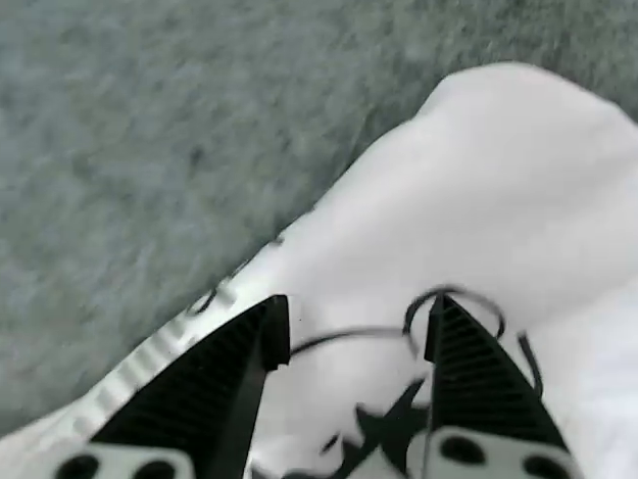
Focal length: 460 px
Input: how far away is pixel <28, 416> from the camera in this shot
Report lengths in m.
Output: About 0.166 metres
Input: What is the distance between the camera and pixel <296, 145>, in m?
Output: About 0.157 metres
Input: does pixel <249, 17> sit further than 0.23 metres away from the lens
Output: No
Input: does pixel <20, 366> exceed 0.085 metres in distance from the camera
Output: Yes
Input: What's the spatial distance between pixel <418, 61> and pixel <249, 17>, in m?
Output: About 0.057 metres
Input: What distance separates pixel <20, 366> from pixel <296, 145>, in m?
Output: About 0.126 metres
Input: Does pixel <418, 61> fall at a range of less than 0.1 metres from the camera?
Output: No
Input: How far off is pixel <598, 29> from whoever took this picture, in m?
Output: About 0.158 metres
